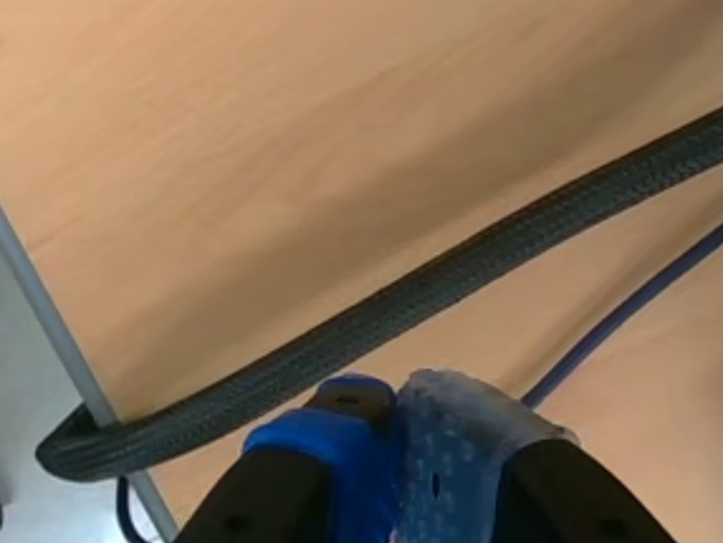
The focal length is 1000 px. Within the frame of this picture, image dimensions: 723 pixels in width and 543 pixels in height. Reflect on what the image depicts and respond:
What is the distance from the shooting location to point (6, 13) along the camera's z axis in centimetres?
28.8

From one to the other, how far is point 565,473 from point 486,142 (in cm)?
21.8

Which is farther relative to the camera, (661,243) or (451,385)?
(661,243)

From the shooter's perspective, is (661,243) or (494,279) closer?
(494,279)

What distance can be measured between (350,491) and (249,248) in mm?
206

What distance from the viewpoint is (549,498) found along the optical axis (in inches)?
3.74

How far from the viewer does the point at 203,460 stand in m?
0.32

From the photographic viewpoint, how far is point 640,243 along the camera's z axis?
321 millimetres

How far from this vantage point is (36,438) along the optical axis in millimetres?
1038

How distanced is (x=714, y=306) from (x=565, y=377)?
0.05 meters

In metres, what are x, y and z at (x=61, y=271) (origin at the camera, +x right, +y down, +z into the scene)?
(-0.093, 0.000, 0.306)

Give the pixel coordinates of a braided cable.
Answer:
(552,233)

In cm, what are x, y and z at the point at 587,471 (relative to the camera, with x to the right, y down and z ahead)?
(2.3, 2.0, 10.0)

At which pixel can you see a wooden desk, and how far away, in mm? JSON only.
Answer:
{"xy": [324, 31], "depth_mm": 297}

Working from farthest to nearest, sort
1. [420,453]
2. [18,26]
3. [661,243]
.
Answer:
[661,243] > [18,26] > [420,453]

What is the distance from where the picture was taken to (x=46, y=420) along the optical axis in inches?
40.78

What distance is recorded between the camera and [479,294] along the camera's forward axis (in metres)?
0.32

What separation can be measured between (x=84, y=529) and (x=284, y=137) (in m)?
0.88

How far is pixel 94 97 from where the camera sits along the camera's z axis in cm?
29.6
